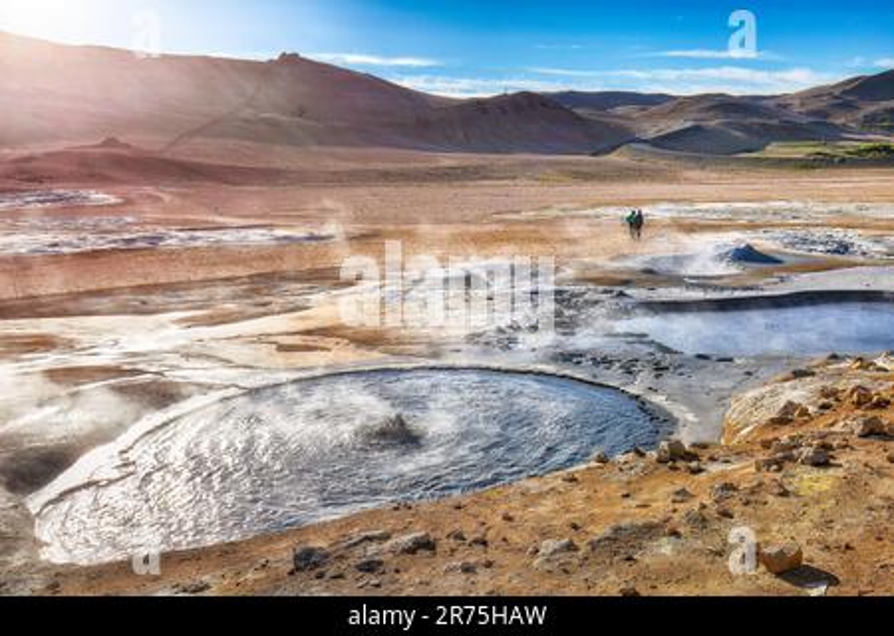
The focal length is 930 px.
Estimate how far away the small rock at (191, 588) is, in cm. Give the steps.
Endpoints: (174, 592), (211, 587)
True size ≈ 24.9 cm
Apparent size = √((211 - 174)² + (592 - 587)²) = 37 px
Distance from the camera = focal length × true size / apparent size = 930 × 24.9 / 37 = 625.9 cm
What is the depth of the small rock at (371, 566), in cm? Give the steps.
Endpoints: (353, 567), (384, 564)
True size ≈ 20.6 cm
Apparent size = √((384 - 353)² + (567 - 564)²) = 31 px
Distance from the camera = focal length × true size / apparent size = 930 × 20.6 / 31 = 618.0 cm
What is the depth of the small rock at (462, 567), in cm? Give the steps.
Endpoints: (444, 566), (477, 568)
True size ≈ 21.8 cm
Apparent size = √((477 - 444)² + (568 - 566)²) = 33 px
Distance from the camera = focal length × true size / apparent size = 930 × 21.8 / 33 = 614.4 cm
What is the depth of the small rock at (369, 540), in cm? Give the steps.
Endpoints: (342, 543), (391, 533)
True size ≈ 36.5 cm
Apparent size = √((391 - 342)² + (543 - 533)²) = 50 px
Distance from the camera = focal length × true size / apparent size = 930 × 36.5 / 50 = 678.9 cm
